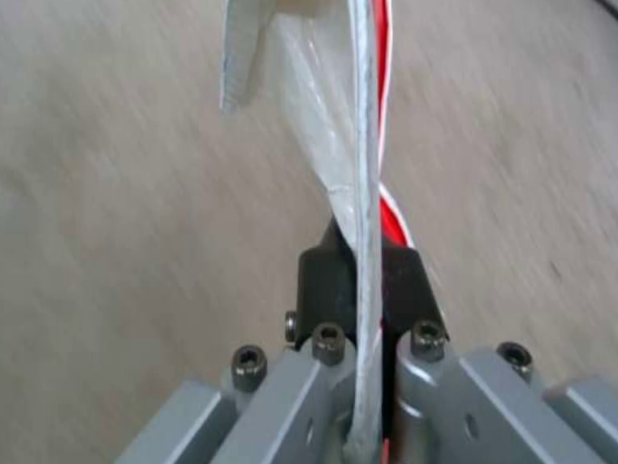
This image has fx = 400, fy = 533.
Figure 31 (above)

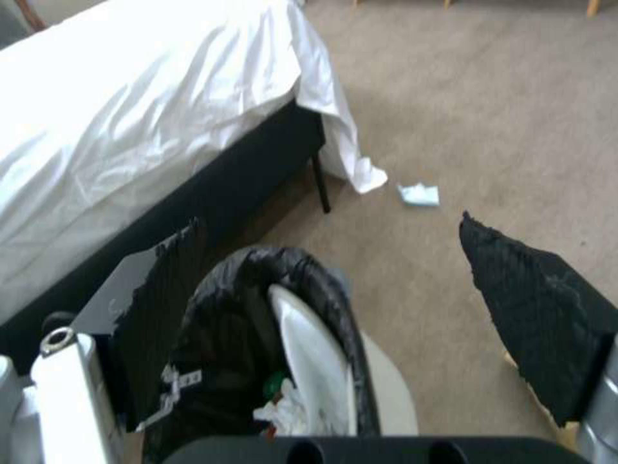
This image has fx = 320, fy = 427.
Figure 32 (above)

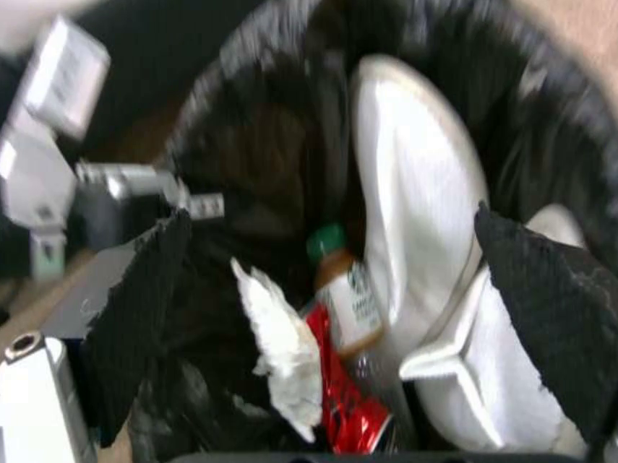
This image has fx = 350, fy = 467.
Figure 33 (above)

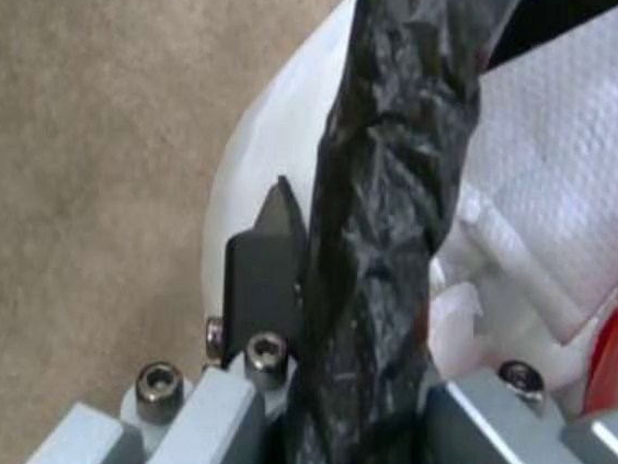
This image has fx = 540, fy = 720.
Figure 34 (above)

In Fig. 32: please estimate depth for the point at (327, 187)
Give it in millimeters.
1121 mm.

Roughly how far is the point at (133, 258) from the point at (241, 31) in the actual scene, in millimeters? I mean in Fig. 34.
246 mm.

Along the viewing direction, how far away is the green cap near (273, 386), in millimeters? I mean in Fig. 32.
403 mm.

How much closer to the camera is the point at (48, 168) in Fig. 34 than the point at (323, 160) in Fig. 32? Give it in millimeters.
604 mm.

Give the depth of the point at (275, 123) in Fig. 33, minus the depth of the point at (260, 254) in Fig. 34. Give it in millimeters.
122 mm.

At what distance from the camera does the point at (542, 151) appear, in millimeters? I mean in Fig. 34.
167 mm.

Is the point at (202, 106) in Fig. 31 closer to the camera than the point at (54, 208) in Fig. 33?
No.

